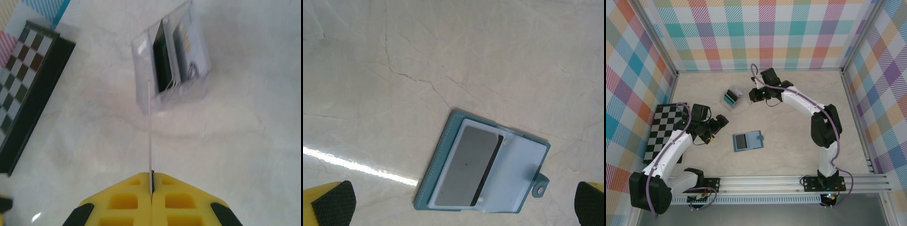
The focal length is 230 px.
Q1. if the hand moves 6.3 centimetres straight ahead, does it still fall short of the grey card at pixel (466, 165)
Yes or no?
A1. Yes

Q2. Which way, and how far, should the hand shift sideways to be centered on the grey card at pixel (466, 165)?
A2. 0.3 centimetres right

